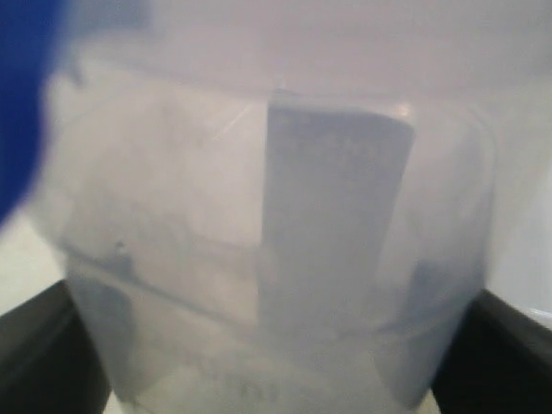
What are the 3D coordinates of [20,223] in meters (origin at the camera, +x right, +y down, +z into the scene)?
(-0.138, 0.009, 0.260)

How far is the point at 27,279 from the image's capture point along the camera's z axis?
228 mm

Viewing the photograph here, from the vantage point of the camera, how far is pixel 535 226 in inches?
9.32

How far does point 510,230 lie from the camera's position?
0.235 metres

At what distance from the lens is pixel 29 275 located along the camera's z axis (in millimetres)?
230

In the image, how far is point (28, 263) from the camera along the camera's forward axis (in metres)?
0.237

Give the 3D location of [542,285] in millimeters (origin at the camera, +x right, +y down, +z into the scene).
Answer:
(117, 34, 208)

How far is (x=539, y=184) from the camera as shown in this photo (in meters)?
0.262

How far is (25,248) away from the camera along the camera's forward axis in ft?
0.805

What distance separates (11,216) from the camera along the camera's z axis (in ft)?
0.867

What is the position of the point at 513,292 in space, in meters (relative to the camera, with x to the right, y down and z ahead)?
(0.102, 0.037, 0.205)

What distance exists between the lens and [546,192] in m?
0.256
